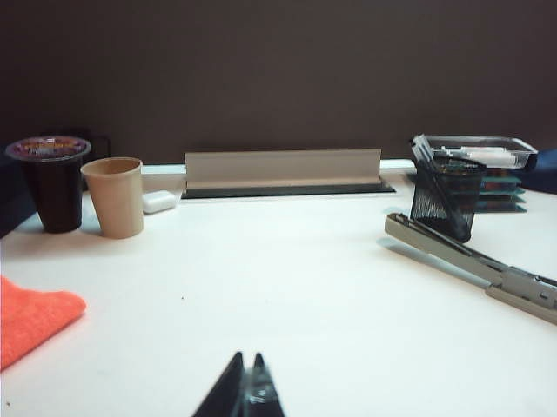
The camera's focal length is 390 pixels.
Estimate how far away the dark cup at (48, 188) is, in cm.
51.6
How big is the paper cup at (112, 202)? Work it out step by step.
Actual size ≈ 10.8 cm
Edges: (111, 158), (113, 238)
Apparent size = √((113 - 111)² + (238 - 158)²) = 80 px
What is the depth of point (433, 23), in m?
0.697
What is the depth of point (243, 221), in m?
0.575
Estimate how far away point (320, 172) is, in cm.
74.9
